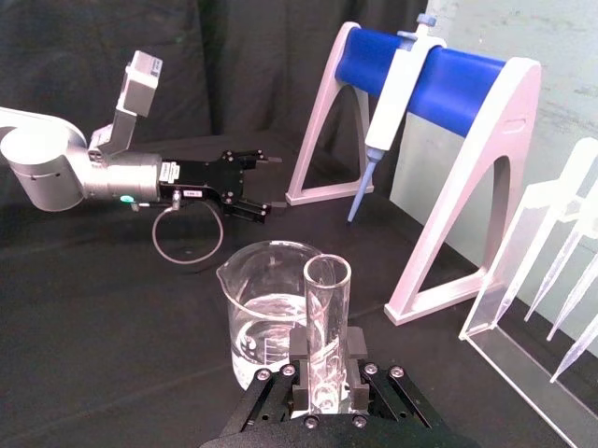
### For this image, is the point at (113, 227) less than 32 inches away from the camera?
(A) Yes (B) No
(A) Yes

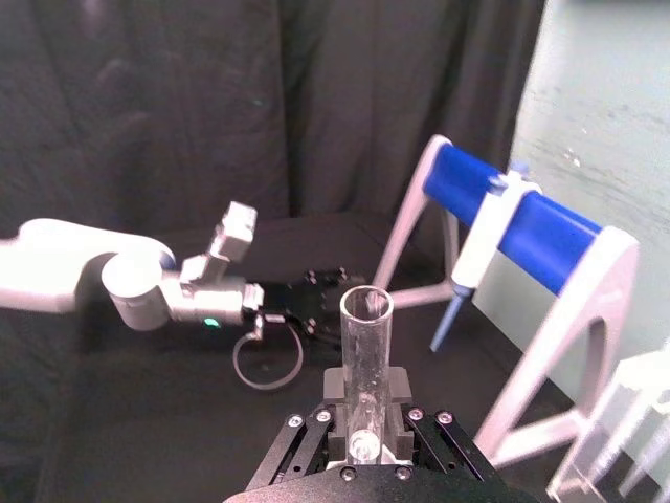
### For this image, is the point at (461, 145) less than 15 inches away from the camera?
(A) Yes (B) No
(B) No

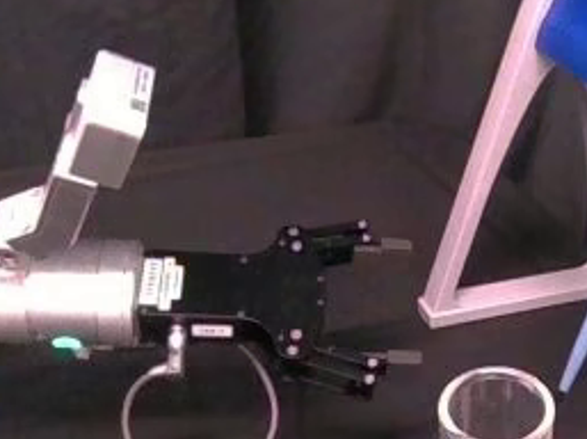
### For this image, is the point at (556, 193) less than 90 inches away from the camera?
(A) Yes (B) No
(A) Yes

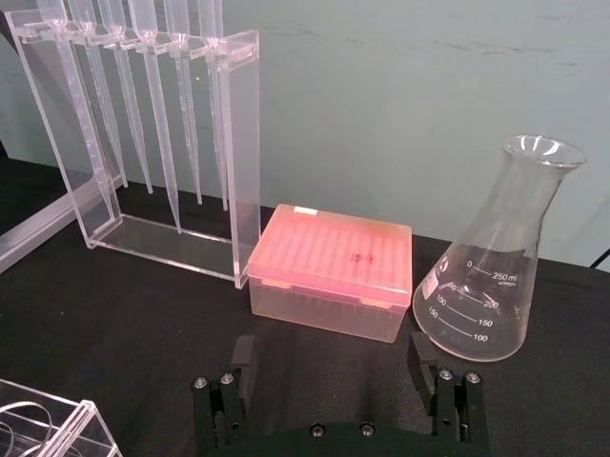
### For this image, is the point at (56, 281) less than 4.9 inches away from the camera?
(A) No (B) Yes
(A) No

